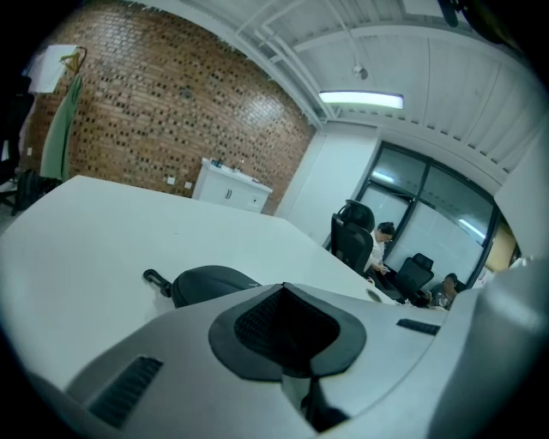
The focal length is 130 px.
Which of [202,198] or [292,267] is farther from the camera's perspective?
[202,198]

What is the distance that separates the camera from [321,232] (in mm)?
2201

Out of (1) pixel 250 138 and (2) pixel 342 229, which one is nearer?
(2) pixel 342 229

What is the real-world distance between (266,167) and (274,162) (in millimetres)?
185

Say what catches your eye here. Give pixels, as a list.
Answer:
- case (210, 284)

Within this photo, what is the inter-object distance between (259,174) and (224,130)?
3.014 ft

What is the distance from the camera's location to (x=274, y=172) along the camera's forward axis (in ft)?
7.858

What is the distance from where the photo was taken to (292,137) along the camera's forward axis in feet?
7.377

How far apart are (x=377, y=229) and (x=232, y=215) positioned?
168.5 centimetres

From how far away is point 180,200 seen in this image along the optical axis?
0.315 metres

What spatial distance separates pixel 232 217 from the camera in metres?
0.385

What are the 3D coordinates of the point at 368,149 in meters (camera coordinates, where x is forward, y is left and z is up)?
(1.785, -1.482, 1.162)

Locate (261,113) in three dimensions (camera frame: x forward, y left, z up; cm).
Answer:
(166.3, 28.6, 161.2)

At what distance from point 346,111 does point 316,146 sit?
0.934 m

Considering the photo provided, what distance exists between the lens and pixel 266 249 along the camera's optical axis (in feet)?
1.016

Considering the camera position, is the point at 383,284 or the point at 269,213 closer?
the point at 383,284

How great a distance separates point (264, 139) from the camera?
1933 mm

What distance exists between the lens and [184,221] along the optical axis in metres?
0.242
